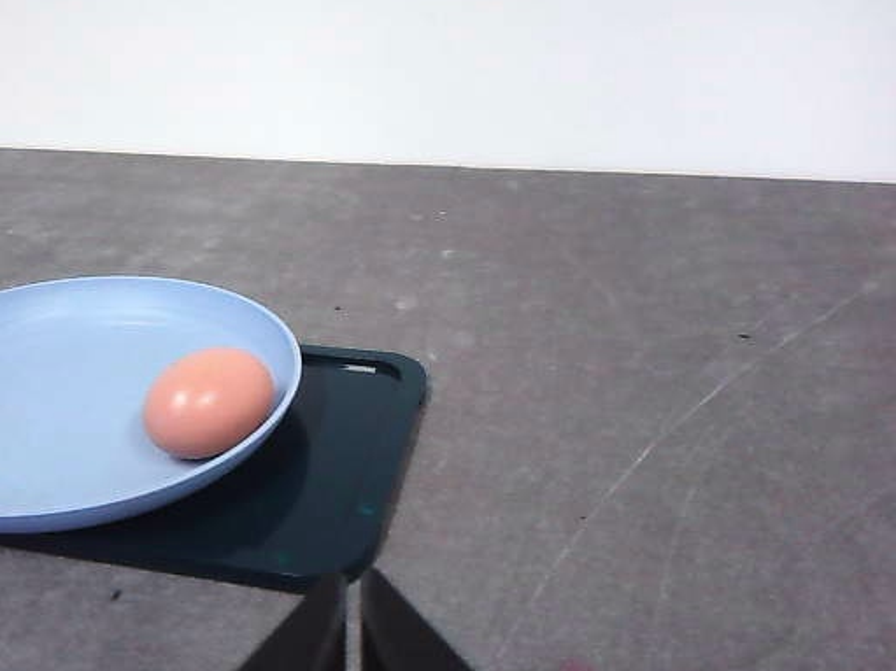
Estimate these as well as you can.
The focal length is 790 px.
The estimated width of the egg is 5.6 cm.
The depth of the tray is 32.0 cm.
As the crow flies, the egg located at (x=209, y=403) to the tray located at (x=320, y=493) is 5.7 cm.
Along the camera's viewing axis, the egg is 31.2 cm out.
